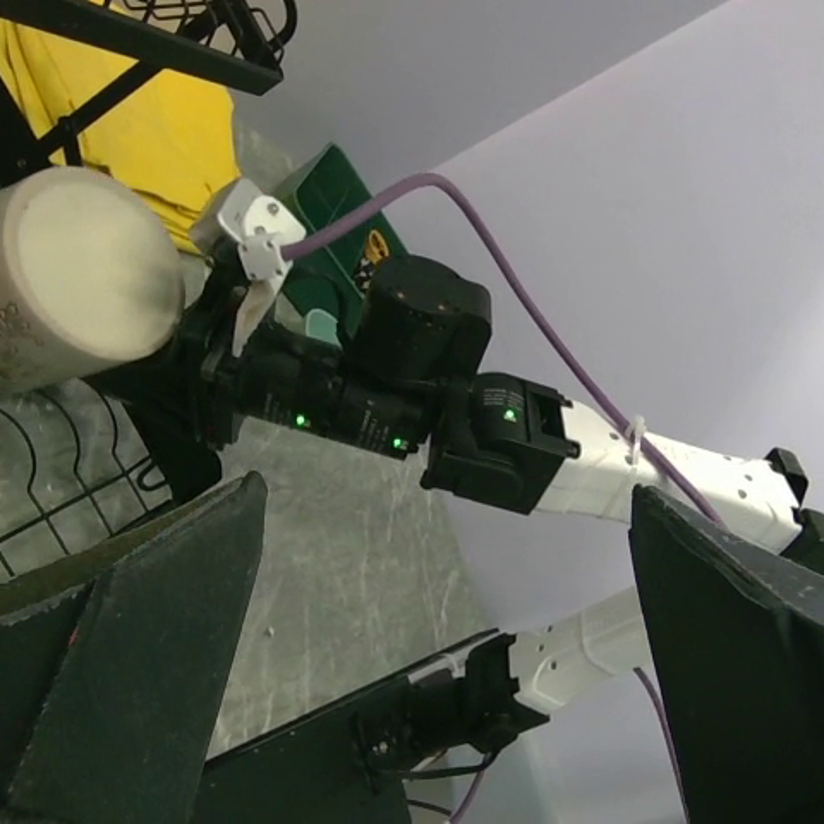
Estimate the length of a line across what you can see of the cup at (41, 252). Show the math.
Actual span ≈ 9.5 cm
Opposite edges: (11, 187), (96, 371)
Apparent span = √((96 - 11)² + (371 - 187)²) = 203 px
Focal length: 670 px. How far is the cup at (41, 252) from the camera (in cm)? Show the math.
Distance = focal length · actual span / apparent span = 670 · 9.5 / 203 = 31.4 cm
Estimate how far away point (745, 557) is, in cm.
10.0
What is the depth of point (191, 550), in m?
0.11
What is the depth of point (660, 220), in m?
0.94
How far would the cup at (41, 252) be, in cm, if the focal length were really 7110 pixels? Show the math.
Distance = focal length · actual span / apparent span = 7110 · 9.5 / 203 = 332.7 cm
